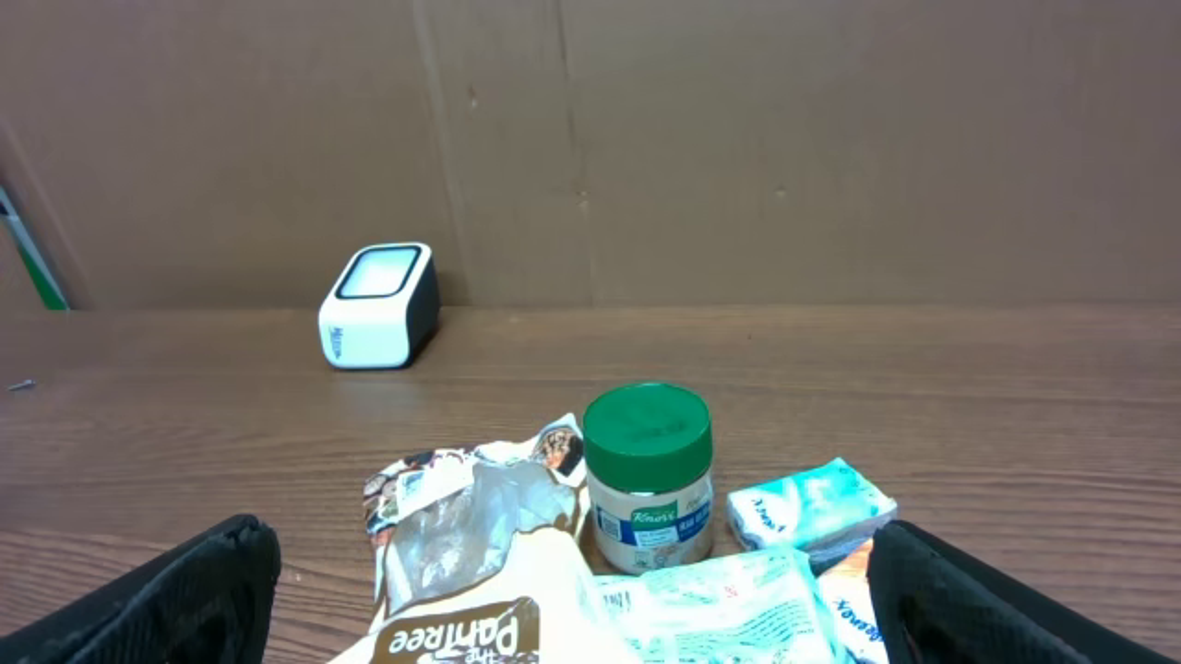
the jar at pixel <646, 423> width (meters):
0.060
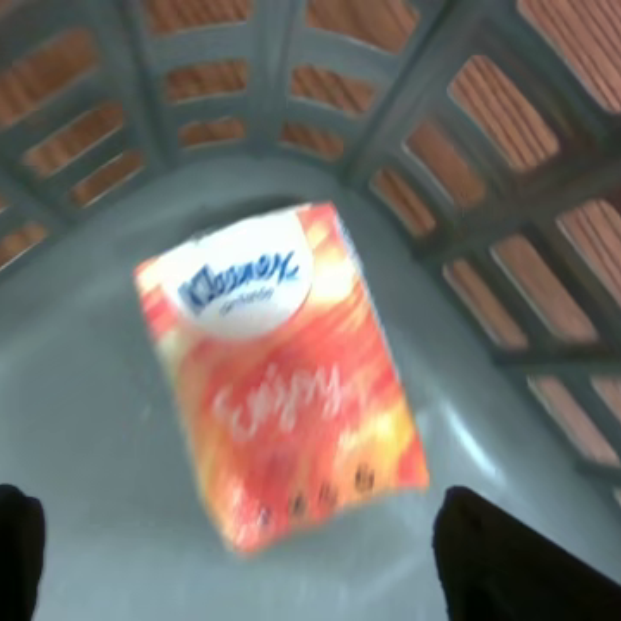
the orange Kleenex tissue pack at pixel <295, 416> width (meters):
0.053
